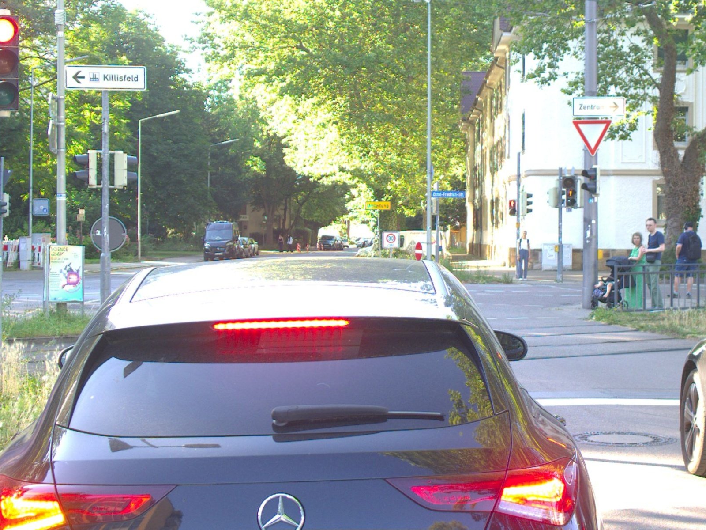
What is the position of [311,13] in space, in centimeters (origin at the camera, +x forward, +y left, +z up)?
(6175, 170, 1018)

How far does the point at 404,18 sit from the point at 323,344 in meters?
60.3

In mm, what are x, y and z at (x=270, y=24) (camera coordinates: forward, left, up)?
(66042, 3601, 10405)

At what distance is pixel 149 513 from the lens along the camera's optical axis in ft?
11.7

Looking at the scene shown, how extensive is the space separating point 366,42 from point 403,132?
5.67 m

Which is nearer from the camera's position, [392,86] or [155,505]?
[155,505]

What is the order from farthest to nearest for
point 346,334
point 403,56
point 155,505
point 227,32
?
point 227,32
point 403,56
point 346,334
point 155,505

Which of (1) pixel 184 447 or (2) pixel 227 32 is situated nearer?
(1) pixel 184 447

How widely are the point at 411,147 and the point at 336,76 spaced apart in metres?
4.53

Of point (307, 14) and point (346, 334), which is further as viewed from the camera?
point (307, 14)

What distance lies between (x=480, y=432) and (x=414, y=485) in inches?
10.5

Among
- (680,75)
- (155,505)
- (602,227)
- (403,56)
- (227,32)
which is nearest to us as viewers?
(155,505)

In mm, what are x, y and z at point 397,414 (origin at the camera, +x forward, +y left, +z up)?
(3857, -114, -380)

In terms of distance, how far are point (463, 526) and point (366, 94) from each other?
63908 millimetres

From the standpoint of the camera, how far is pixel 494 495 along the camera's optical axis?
12.0ft

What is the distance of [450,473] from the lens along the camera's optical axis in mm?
3682

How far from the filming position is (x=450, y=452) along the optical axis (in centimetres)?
374

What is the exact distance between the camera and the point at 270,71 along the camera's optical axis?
6347cm

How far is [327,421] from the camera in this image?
12.7 ft

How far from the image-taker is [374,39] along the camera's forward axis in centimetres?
6503

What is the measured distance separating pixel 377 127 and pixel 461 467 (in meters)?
62.8

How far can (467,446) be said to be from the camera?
3.88m

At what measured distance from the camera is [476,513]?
3.73m
